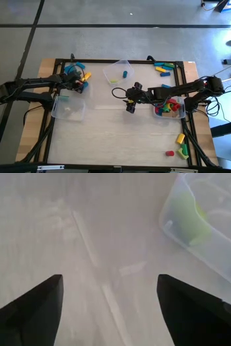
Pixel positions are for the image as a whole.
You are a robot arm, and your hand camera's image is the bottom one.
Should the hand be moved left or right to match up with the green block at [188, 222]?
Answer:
Right
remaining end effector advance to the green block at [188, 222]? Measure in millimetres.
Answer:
135mm
